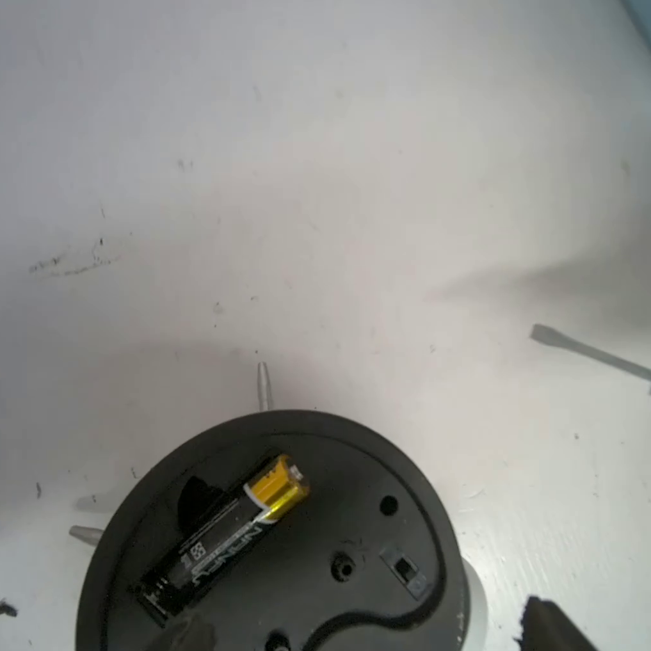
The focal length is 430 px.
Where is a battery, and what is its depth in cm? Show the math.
Position in the image: (184, 574)
Edge pixels: (147, 609), (298, 470)
Size in pixels = sqrt((298 - 147)**2 + (609 - 470)**2) = 205 px
Physical size ~ 6.1 cm
Depth = focal length * physical size / size in pixels = 430 * 6.1 / 205 = 12.8 cm
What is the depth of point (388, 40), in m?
0.218
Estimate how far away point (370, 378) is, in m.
0.204
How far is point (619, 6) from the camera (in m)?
0.243
